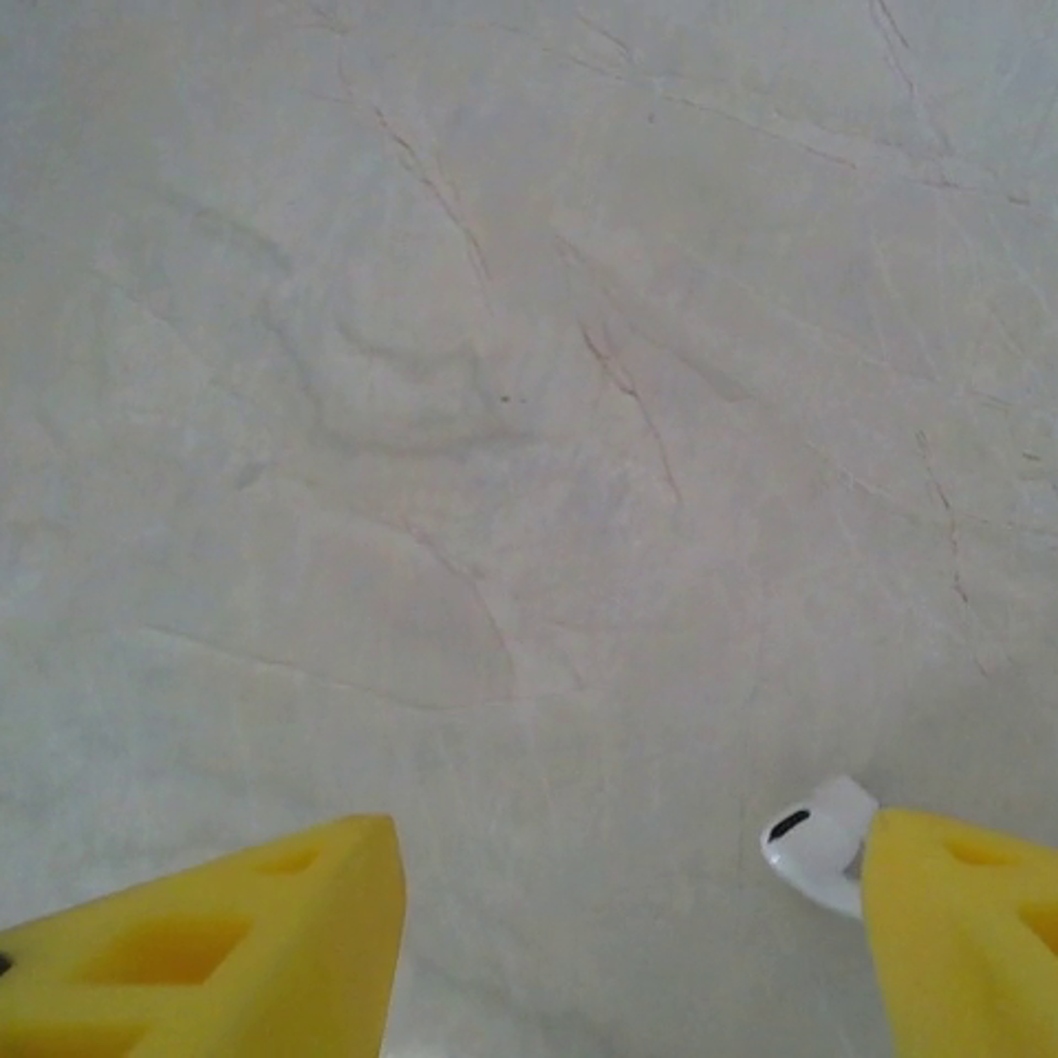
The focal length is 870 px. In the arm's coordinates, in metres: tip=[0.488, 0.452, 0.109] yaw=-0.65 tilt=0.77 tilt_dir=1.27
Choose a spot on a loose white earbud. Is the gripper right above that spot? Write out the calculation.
Loose white earbud: at (816, 845)
Spot straight below the gripper: (767, 812)
Error right in the picture ≈ 0.009 m
Error up in the picture ≈ -0.006 m
Picture right, in the arm's axes = (cos(yaw), sin(yaw)) = (cos(-0.65), sin(-0.65)) = (0.796, -0.605)
Picture up, in the arm's axes = (-sin(yaw), cos(yaw)) = (0.605, 0.796)
Move = error right × picture right + error up × picture up = 0.009 × (0.796, -0.605) + (-0.006) × (0.605, 0.796) = (0.004, -0.010) m
New position = tip + move = (0.488, 0.452) + (0.004, -0.010) = (0.492, 0.442) m
Distance to move = √(0.004² + (-0.010)²) = 0.011 m
Lined up (within 0.02 m)? 0.011 < 0.02, so yes
